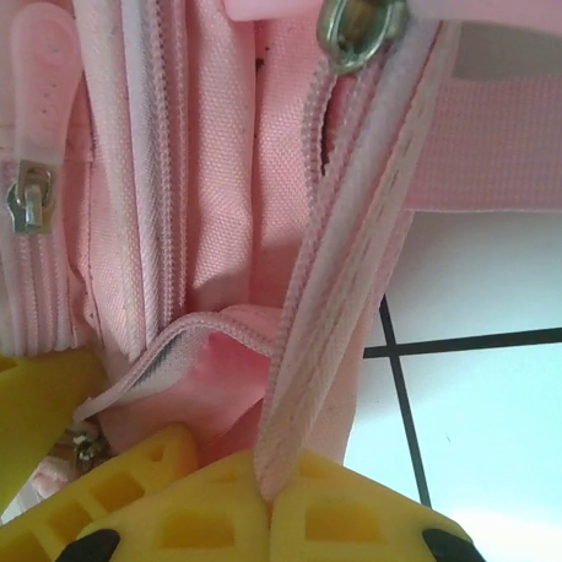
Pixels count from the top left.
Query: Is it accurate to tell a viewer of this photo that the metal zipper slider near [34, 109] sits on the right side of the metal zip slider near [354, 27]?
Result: no
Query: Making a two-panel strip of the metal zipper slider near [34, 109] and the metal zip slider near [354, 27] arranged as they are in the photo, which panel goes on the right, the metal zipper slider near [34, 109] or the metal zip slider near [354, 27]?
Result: the metal zip slider
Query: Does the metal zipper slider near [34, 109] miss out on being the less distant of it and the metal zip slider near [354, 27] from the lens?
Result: yes
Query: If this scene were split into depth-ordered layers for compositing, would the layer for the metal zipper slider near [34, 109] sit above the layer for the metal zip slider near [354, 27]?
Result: no
